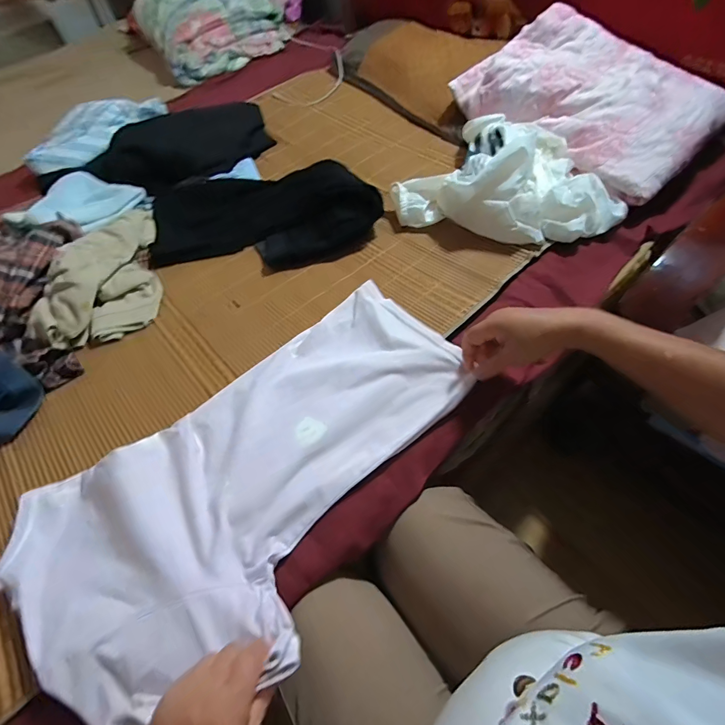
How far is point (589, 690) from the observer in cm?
24.7

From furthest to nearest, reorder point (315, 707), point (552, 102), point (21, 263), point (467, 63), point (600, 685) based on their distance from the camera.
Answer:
point (467, 63), point (552, 102), point (21, 263), point (315, 707), point (600, 685)

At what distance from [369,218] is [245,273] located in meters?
0.254

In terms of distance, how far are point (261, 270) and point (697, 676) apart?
71.5cm

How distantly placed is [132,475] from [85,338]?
313mm

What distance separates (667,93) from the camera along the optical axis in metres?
0.696

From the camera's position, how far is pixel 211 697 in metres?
0.293

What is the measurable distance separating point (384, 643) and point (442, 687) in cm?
8.0

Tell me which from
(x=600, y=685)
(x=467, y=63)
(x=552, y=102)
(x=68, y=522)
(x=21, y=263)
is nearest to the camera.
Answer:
(x=600, y=685)

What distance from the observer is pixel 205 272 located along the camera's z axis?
0.715m

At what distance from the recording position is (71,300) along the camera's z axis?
0.616 meters

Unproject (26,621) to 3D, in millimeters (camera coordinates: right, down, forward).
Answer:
(-330, 255, 374)

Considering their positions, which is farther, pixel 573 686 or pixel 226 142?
pixel 226 142

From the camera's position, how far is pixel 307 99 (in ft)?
3.513

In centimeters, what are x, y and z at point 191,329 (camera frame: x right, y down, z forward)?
(-28.5, -5.6, 63.6)

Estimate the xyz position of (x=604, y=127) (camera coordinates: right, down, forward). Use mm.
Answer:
(430, -418, 676)

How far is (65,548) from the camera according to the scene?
0.424 meters

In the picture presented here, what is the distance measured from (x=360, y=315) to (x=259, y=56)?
118.0 centimetres

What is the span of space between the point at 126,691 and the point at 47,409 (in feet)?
1.293

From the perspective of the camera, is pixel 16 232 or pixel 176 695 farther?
pixel 16 232

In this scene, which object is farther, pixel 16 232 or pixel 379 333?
pixel 16 232

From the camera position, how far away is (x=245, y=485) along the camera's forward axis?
45.0 centimetres

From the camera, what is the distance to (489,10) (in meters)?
0.974
